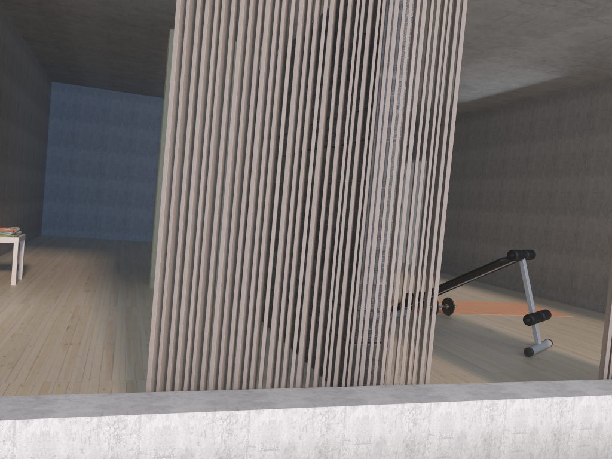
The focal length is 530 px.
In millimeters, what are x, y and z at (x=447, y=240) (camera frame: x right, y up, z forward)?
(2470, -193, 9260)

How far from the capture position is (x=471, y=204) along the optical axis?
8685 millimetres

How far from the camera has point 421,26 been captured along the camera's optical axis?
2027 millimetres

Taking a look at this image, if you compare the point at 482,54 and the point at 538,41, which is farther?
the point at 482,54

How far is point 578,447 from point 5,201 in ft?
21.7

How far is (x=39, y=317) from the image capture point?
144 inches

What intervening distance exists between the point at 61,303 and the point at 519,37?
482 cm

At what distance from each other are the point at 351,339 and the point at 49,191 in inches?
357

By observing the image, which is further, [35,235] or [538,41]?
[35,235]

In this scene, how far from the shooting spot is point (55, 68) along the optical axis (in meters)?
8.39

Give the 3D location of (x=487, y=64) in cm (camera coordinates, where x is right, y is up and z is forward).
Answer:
(210, 192, 615)

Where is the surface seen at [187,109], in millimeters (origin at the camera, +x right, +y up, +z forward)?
(-402, 409, 1807)

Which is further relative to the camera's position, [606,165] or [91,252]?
[91,252]

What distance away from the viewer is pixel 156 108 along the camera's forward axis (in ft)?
33.2

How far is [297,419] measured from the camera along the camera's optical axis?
174cm

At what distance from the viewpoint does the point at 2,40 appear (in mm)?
5778

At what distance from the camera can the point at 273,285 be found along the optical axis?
3.94 metres

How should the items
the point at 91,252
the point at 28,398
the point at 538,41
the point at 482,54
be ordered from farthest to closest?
the point at 91,252 > the point at 482,54 > the point at 538,41 > the point at 28,398

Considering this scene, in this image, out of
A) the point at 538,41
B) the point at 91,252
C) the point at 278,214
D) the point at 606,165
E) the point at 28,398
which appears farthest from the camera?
the point at 91,252

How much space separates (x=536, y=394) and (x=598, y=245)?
4.96 m

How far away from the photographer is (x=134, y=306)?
169 inches

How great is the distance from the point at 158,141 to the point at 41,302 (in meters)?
6.49

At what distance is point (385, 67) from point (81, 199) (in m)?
8.98
